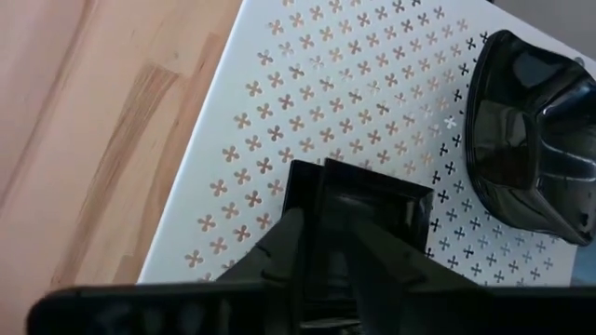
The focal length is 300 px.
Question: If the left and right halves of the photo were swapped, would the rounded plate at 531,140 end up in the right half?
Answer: No.

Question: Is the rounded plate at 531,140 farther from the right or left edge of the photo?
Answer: Left.

